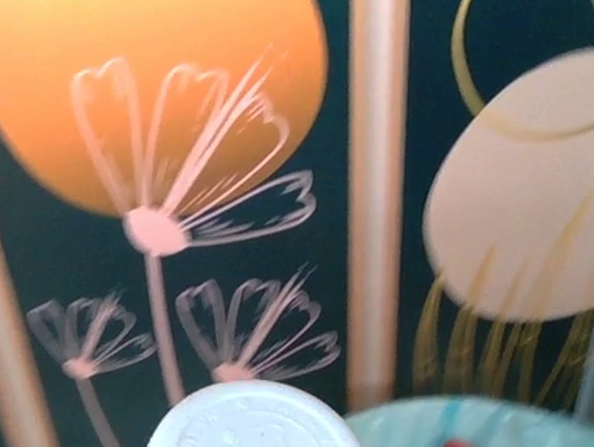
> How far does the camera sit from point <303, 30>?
481 millimeters
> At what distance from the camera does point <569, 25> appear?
515 millimeters
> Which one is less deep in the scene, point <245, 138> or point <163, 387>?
Point <245, 138>
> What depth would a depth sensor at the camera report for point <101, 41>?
458 millimeters
